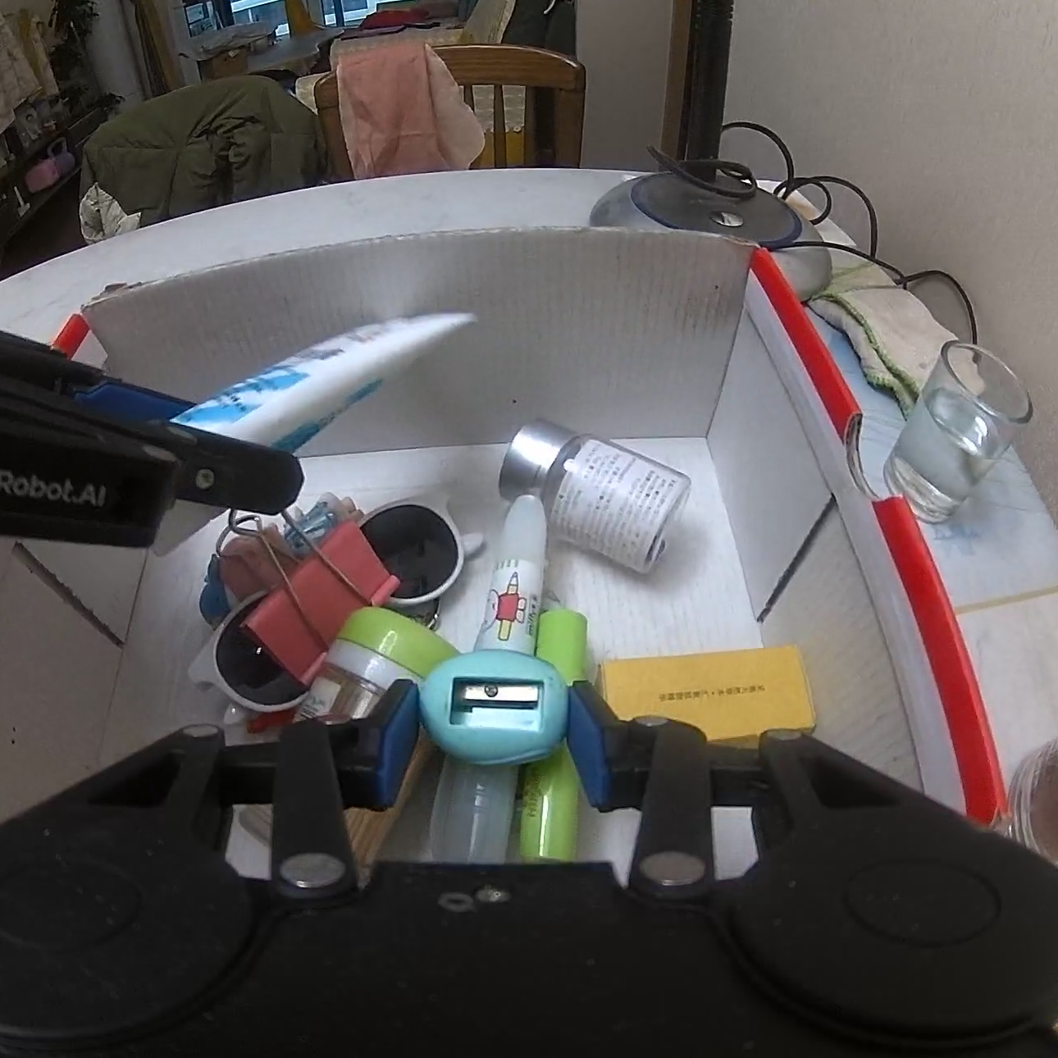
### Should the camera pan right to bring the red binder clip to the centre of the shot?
No

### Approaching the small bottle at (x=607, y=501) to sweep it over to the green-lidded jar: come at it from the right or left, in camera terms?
Right

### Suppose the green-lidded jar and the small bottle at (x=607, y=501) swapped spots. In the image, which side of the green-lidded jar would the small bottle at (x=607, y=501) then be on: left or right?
Left

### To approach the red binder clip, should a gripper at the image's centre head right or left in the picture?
Left

